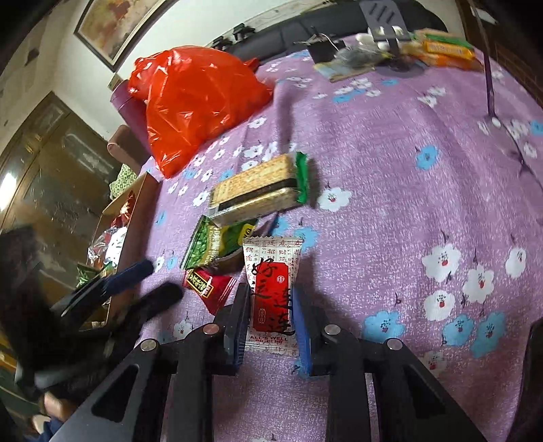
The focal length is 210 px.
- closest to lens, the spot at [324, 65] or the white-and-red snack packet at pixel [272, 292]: the white-and-red snack packet at pixel [272, 292]
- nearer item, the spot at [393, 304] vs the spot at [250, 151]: the spot at [393, 304]
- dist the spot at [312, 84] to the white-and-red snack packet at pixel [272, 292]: 32.8 cm
